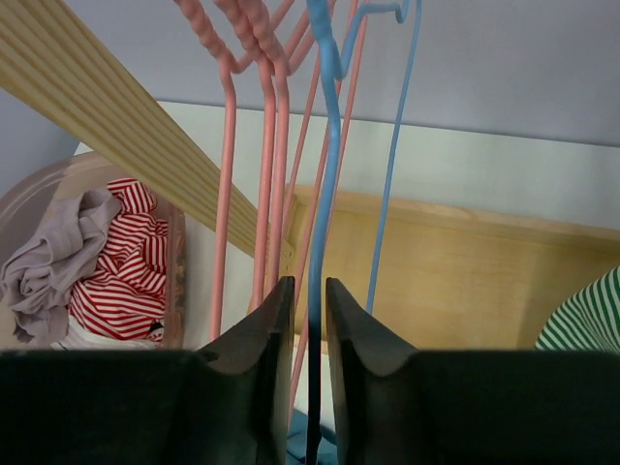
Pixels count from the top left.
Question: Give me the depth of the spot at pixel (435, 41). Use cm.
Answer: 48.2 cm

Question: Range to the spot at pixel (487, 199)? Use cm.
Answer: 58.6 cm

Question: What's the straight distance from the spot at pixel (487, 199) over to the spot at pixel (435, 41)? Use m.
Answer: 0.247 m

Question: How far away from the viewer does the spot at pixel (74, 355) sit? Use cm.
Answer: 3.4 cm

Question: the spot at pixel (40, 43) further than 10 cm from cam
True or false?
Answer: true

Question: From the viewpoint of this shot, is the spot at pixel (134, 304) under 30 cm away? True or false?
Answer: false

